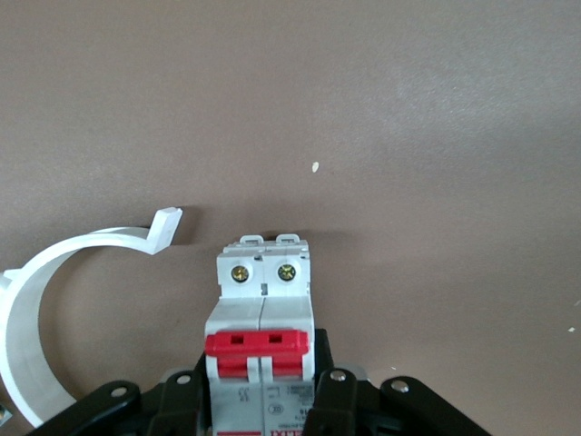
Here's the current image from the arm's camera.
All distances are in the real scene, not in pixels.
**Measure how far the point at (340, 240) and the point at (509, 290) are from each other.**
Roughly 9.0cm

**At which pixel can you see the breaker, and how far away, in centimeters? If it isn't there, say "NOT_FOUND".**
(260, 331), 11.5cm

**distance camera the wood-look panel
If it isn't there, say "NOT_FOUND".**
NOT_FOUND

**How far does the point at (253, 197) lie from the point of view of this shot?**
Roughly 17.7cm

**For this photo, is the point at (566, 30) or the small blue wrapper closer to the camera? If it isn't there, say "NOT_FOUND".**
NOT_FOUND

